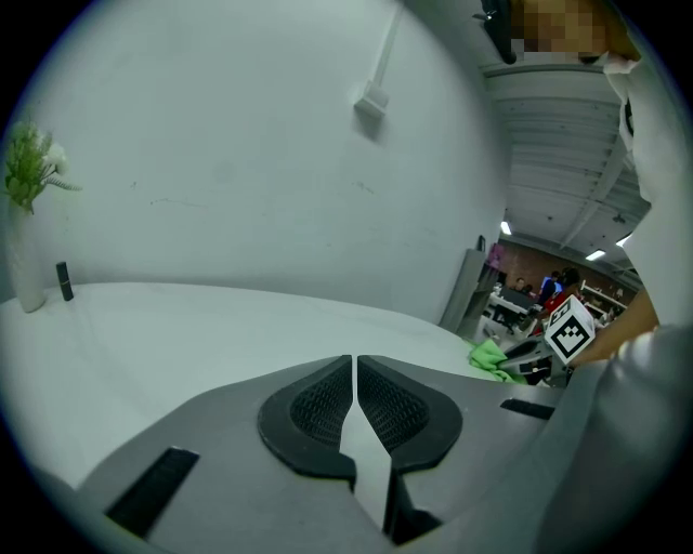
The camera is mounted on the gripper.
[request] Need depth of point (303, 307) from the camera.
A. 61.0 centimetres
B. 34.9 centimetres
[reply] B
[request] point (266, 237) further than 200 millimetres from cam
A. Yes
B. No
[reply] A
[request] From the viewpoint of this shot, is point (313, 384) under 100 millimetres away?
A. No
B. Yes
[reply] B
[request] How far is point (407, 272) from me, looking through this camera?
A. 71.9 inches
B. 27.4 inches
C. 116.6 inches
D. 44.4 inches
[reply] B
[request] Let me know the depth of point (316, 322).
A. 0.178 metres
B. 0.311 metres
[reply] B
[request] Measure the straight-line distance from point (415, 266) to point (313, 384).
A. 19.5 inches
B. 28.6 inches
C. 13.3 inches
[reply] B
